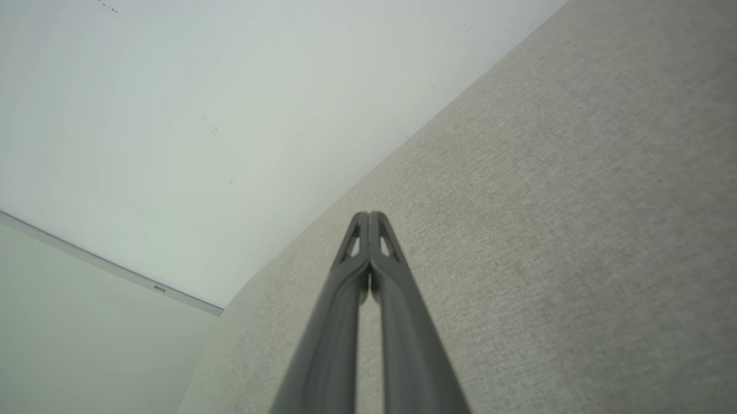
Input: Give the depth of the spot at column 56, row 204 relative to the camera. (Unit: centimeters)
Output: 76.0 cm.
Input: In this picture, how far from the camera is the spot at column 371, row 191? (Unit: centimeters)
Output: 41.5 cm.
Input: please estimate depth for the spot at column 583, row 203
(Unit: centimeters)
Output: 16.6 cm.
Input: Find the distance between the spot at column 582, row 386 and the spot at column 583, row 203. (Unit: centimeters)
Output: 9.9 cm.
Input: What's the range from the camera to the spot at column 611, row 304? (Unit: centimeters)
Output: 13.2 cm.
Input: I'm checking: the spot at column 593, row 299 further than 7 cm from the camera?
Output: Yes.
